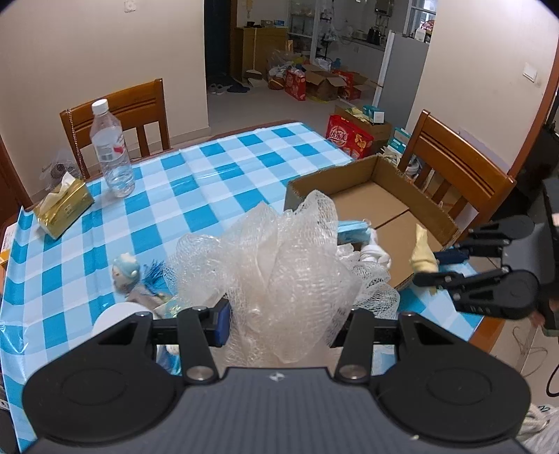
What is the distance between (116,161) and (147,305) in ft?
1.000

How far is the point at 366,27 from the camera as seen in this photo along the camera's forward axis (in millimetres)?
3440

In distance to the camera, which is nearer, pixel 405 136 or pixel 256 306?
pixel 256 306

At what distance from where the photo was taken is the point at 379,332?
94mm

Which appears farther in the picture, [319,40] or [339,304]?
[319,40]

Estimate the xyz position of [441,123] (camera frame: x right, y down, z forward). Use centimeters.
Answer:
(53.6, -36.3, 66.3)

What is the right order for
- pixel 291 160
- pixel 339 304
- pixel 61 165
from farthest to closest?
pixel 61 165
pixel 291 160
pixel 339 304

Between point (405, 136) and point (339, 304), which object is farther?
point (405, 136)

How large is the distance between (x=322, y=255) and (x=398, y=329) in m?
0.055

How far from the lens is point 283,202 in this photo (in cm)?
52.6

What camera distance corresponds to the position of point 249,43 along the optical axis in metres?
2.941

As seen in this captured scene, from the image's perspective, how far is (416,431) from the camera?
1.41 inches

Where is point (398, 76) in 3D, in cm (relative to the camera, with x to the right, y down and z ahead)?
(105.3, -136.9, 175.8)

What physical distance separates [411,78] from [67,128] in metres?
2.317

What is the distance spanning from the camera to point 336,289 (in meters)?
0.120

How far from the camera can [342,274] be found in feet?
0.408

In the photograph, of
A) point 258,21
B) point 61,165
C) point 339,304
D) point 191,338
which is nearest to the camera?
point 191,338

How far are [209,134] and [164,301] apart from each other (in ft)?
7.146

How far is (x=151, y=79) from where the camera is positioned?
1.561 m

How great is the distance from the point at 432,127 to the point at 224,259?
2.796ft

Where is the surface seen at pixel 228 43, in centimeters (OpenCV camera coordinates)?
(-72.5, -289.9, 311.2)

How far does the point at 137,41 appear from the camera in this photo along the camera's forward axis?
126.8cm

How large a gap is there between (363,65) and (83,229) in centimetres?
474.5
